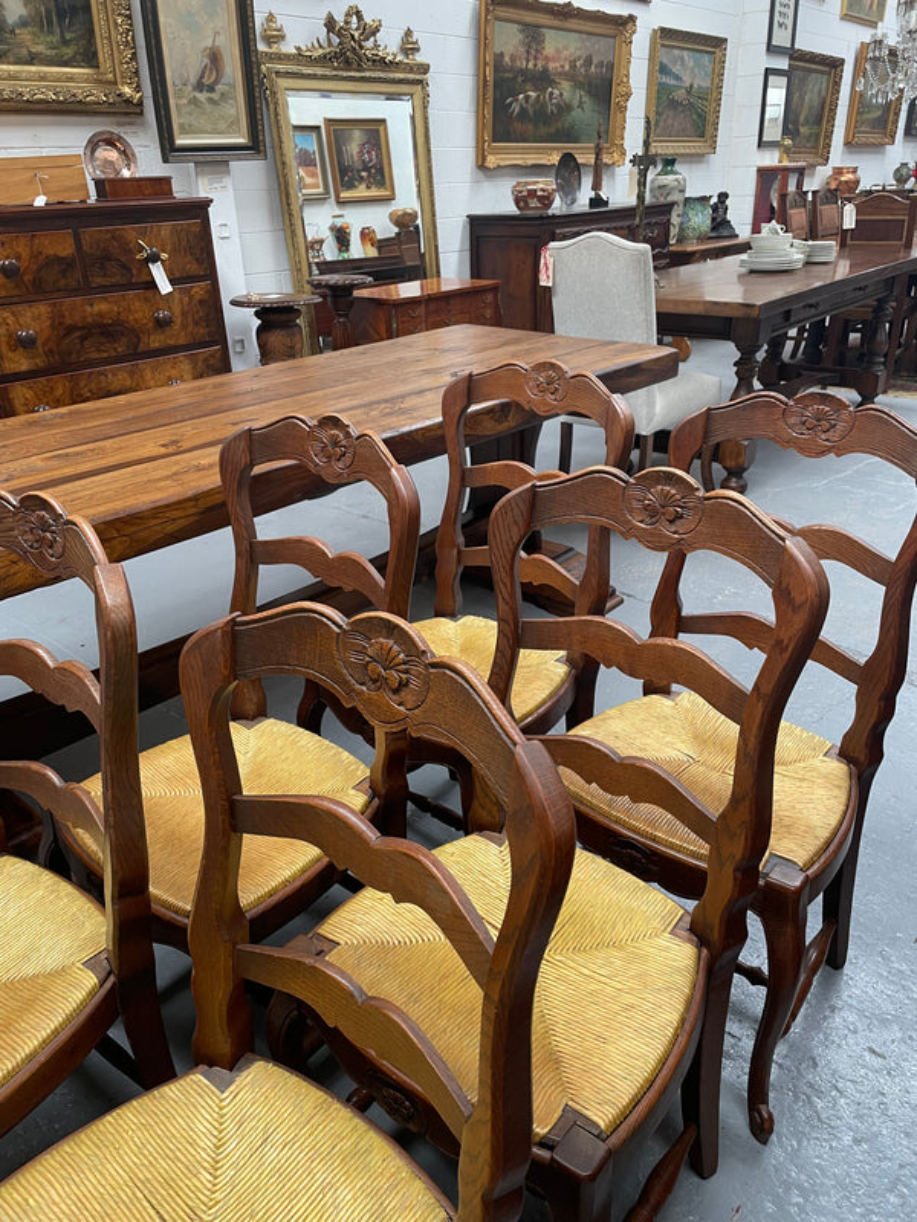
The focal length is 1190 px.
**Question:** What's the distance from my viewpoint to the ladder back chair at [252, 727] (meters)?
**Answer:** ~2.29 meters

